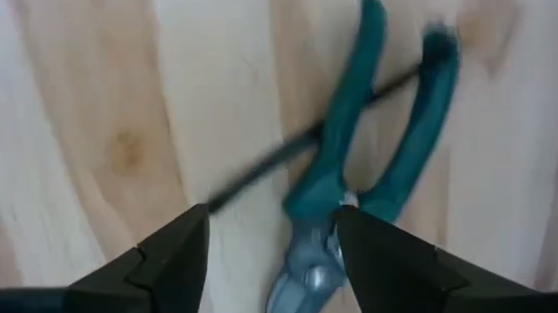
If the gripper moves 6.7 centimeters in the direction it points, is it still short of the dark green pruners at pixel (x=327, y=187), or not? -> No
Sideways distance, fingertips to the dark green pruners at pixel (x=327, y=187)? -> Looks like 2.7 centimeters to the right.
